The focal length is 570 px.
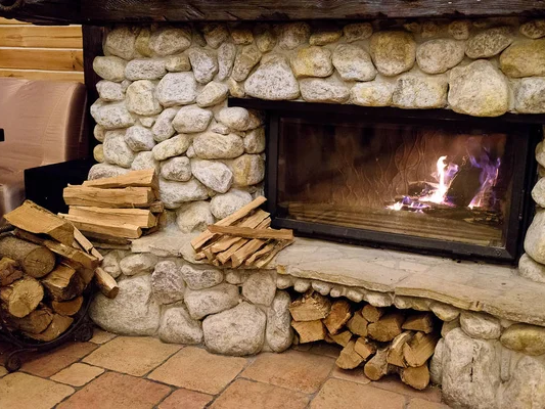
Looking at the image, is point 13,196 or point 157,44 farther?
point 13,196

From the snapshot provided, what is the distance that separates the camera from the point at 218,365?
2391 mm

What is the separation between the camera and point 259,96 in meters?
2.52

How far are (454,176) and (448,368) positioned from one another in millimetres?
864

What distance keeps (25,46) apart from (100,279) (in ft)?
8.37

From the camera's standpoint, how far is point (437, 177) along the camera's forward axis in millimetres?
2584

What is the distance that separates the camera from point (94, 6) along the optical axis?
8.37 feet

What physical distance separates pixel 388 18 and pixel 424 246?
0.97 meters

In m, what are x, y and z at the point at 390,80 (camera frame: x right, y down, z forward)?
(0.48, -0.50, 2.31)

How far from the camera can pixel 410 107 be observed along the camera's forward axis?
2279mm

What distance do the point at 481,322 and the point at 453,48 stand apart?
3.35ft

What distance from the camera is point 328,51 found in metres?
2.35

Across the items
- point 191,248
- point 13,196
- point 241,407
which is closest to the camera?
point 241,407

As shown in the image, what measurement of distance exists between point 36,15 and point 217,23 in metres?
0.81

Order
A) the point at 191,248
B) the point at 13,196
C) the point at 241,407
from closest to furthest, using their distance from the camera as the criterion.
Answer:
the point at 241,407
the point at 191,248
the point at 13,196

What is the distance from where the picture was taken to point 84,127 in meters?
3.70

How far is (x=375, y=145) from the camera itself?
262 centimetres

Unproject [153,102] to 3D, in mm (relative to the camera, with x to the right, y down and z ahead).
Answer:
(-554, -475, 2678)

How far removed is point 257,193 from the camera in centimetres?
281

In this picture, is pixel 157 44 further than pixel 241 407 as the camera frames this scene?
Yes

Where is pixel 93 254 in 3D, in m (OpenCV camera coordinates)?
(-0.79, 0.22, 2.53)

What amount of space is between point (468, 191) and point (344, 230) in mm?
575
